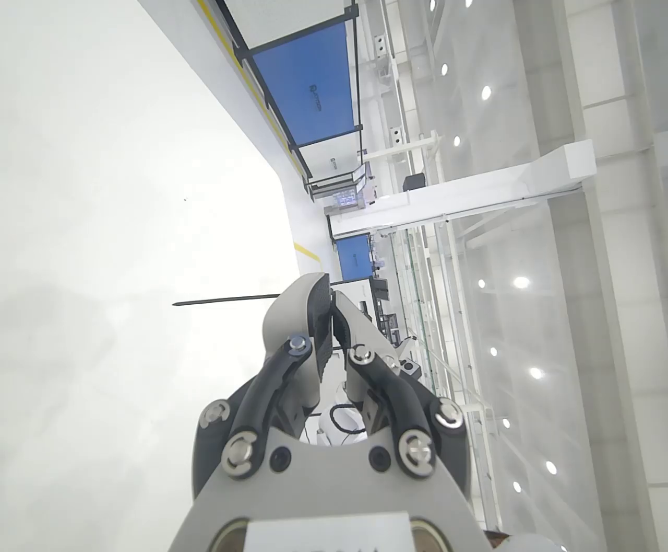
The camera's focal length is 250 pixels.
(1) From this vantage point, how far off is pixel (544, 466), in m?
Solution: I'd estimate 3.061m.
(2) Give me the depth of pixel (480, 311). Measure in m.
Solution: Roughly 3.931m from the viewpoint.
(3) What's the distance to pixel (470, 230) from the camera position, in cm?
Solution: 385.3cm, roughly.
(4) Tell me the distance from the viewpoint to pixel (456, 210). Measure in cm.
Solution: Somewhere near 302.3cm.
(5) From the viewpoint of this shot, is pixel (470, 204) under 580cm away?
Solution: Yes.
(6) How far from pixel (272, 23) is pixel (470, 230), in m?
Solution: It's about 3.641m.
